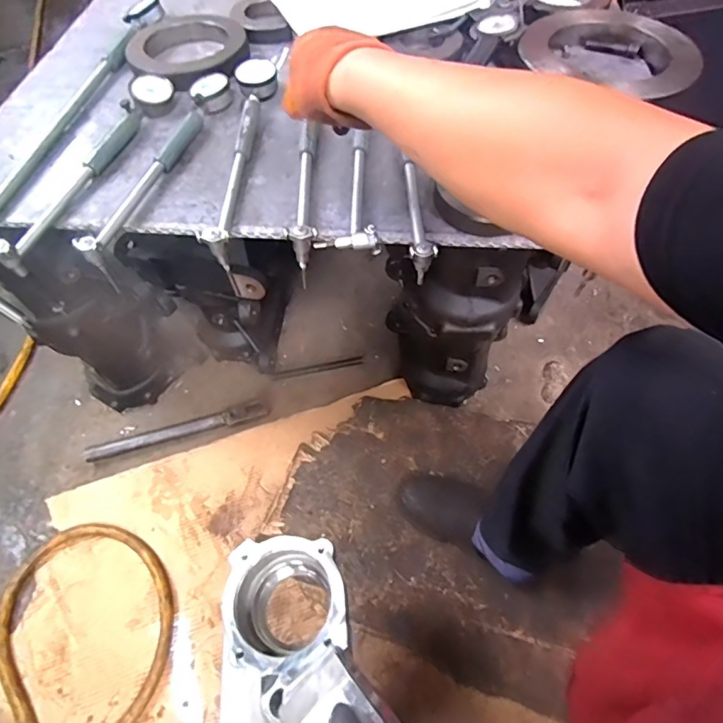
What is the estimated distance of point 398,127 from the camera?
0.37 m

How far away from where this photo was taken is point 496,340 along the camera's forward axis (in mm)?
993

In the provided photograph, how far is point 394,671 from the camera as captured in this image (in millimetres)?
716

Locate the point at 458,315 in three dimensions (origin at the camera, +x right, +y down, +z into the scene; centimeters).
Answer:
(14.1, -6.8, 71.6)

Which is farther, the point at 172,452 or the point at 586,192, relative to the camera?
the point at 172,452

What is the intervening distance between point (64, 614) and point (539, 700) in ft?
2.39

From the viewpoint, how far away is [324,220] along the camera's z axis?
0.55m

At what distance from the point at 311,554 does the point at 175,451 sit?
449mm

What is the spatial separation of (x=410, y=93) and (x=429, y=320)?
0.42 m

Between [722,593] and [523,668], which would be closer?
[722,593]

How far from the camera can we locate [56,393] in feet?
3.20

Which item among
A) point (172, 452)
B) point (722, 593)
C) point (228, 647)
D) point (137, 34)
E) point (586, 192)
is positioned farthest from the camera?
point (172, 452)

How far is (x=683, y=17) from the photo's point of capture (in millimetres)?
1095

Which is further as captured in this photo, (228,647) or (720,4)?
(720,4)

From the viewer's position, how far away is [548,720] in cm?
68.0

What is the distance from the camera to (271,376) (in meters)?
0.98

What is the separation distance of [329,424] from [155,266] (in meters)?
0.41

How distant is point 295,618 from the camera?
0.76m

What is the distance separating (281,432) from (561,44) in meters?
0.78

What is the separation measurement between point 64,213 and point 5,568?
62.2 cm

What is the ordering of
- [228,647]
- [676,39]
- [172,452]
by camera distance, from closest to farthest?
1. [228,647]
2. [676,39]
3. [172,452]

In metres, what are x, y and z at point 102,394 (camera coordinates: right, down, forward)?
(-0.496, 0.063, 0.939)

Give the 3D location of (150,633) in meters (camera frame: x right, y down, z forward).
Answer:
(-0.327, 0.421, 0.759)
